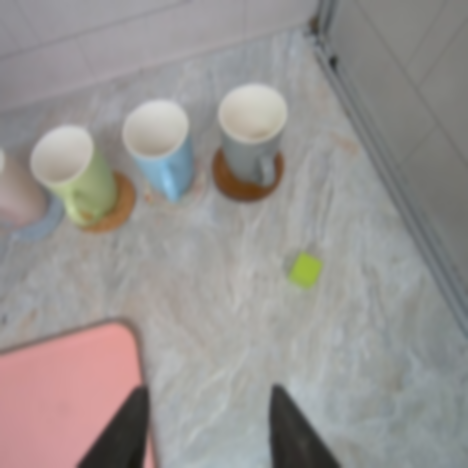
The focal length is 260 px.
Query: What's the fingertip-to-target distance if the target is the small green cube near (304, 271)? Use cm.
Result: 26.8
